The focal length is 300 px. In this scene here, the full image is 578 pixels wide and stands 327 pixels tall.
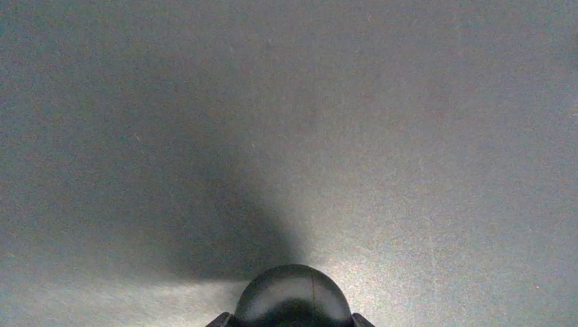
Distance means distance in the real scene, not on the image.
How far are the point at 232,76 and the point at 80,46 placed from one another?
59 mm

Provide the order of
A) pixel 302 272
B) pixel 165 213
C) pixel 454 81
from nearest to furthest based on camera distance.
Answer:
pixel 302 272 → pixel 165 213 → pixel 454 81

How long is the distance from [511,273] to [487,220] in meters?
0.04

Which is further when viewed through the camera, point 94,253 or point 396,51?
point 396,51

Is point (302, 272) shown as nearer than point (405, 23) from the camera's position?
Yes

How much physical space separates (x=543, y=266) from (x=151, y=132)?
217 mm

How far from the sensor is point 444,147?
0.492ft

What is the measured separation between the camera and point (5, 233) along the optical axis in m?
0.11

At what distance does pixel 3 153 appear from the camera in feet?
0.36

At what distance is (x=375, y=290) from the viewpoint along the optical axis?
0.14 metres

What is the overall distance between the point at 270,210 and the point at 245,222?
0.48 inches

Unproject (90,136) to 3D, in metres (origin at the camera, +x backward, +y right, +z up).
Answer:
(-0.116, -0.079, 0.012)

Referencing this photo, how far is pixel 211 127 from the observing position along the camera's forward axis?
12.6 cm

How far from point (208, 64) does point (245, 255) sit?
84 millimetres

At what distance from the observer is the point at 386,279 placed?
14.6 centimetres

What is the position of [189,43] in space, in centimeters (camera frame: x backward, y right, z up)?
(-12.3, -4.2, 5.1)

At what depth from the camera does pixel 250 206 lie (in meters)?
0.13

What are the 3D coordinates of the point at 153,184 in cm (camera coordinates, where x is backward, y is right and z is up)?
(-12.2, -5.7, -0.8)

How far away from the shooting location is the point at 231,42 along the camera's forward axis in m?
0.13

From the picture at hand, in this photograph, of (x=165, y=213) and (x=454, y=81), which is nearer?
(x=165, y=213)

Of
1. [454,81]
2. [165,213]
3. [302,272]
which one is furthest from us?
[454,81]

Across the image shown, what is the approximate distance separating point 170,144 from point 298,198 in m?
0.06

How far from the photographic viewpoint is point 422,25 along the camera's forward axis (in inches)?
5.70
